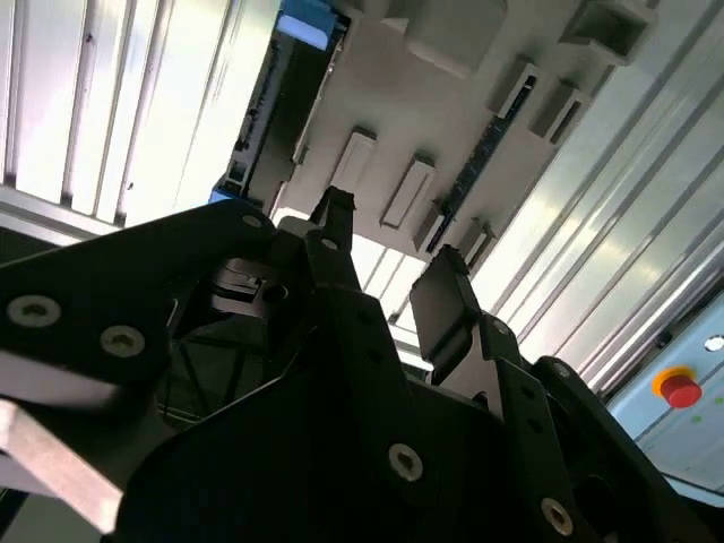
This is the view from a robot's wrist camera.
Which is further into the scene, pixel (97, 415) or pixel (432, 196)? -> pixel (432, 196)
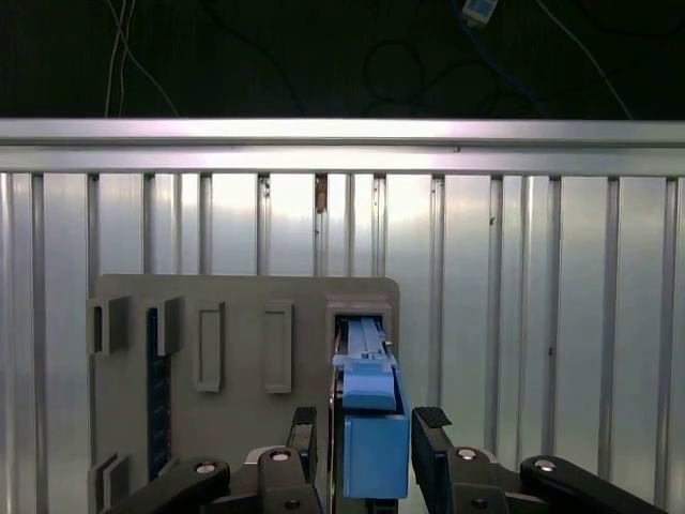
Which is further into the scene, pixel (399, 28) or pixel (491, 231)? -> pixel (399, 28)
